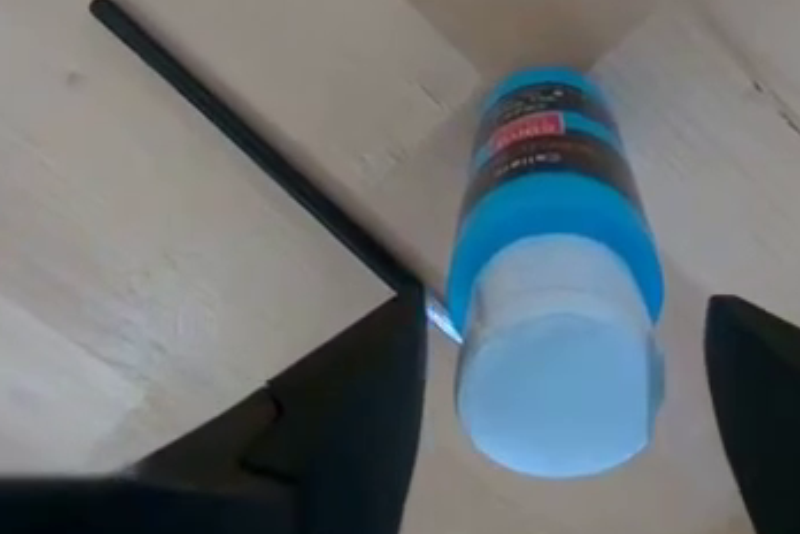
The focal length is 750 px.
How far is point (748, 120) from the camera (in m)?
0.18
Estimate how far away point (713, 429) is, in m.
0.22
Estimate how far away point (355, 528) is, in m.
0.07
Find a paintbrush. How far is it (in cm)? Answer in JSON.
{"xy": [254, 148], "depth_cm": 18.5}
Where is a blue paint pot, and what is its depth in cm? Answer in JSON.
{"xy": [555, 272], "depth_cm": 10.0}
